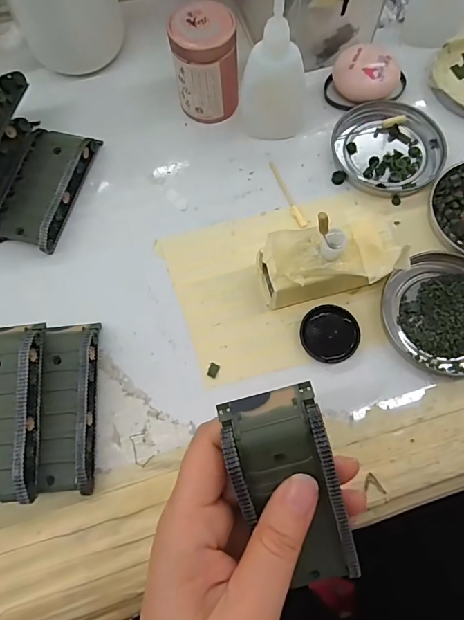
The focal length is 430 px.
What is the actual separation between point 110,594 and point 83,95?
338 millimetres

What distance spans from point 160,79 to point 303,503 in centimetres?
32.4

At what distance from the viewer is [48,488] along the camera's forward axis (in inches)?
9.31

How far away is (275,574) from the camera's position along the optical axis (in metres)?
0.169

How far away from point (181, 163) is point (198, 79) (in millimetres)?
57

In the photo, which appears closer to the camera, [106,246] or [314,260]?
[314,260]

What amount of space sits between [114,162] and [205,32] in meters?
0.108

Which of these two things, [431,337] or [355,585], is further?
[355,585]

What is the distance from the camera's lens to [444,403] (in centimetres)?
25.3

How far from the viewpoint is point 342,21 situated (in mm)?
317

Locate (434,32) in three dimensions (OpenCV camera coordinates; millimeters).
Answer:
(161, -221, 339)

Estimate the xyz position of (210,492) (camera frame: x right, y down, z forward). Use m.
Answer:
(-0.009, 0.077, 0.184)

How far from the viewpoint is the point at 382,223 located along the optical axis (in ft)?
0.847

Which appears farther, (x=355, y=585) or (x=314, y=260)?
(x=355, y=585)

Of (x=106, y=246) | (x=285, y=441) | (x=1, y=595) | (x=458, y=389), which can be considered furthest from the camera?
(x=106, y=246)

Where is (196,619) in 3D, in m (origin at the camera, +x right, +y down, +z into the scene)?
(-0.014, 0.117, 0.165)

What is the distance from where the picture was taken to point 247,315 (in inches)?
10.88

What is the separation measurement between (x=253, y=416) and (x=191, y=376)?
0.085 m

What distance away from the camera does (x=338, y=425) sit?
251 millimetres

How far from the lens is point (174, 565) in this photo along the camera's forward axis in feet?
0.568

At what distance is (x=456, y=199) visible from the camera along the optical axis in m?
0.294

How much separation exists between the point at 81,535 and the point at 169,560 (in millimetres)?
79

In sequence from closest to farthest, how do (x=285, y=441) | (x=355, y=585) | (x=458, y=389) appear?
1. (x=285, y=441)
2. (x=458, y=389)
3. (x=355, y=585)
